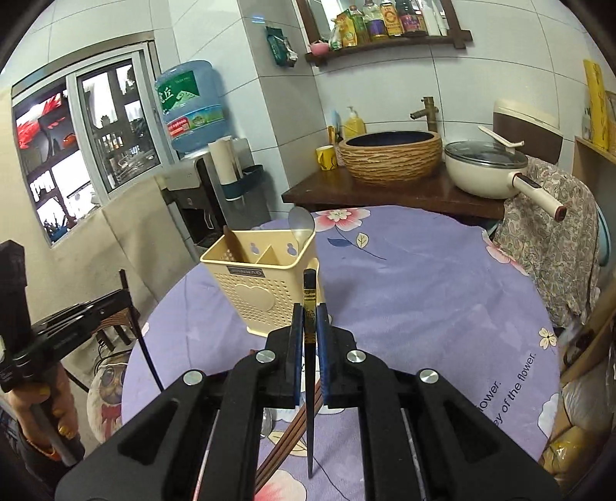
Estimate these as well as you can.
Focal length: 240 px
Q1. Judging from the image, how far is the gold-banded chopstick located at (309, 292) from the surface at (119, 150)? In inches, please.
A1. ~48.9 in

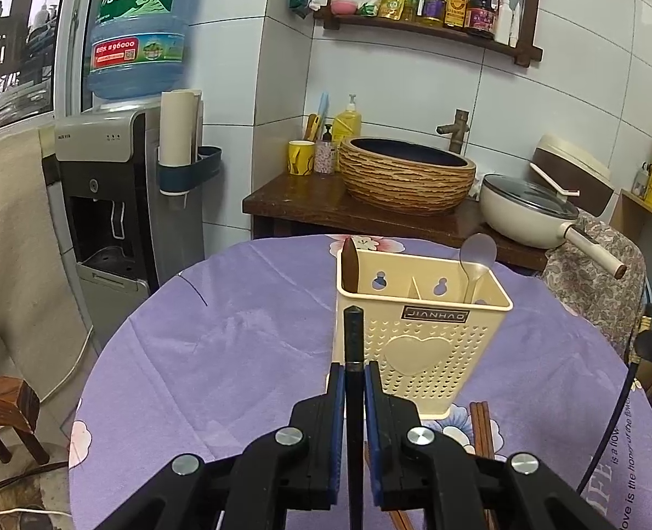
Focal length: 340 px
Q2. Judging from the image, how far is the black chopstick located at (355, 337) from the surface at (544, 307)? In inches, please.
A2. ~20.0 in

